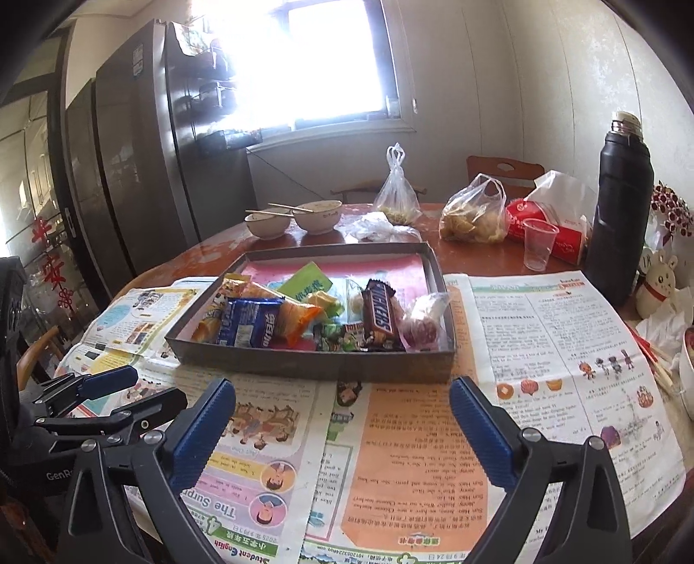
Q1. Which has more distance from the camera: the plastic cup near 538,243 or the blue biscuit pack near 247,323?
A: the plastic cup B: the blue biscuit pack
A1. A

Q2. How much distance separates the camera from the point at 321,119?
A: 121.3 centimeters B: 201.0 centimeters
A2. A

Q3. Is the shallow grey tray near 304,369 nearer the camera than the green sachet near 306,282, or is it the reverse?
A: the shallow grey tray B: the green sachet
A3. A

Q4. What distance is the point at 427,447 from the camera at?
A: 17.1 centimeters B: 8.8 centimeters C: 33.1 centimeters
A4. A

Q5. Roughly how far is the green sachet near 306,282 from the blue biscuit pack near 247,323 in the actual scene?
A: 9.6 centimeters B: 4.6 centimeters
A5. A

